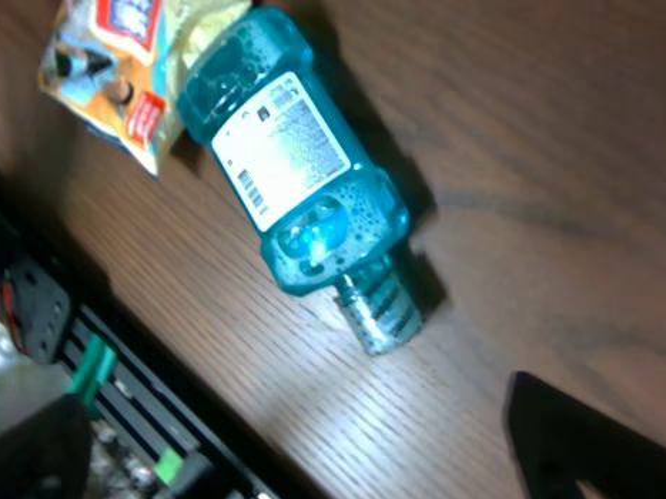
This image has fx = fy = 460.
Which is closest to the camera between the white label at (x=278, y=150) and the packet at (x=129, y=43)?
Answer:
The white label
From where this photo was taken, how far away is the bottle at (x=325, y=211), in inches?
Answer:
8.1 inches
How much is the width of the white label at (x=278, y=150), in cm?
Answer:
5.5 centimeters
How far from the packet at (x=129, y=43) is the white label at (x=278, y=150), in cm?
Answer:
12.8 centimeters
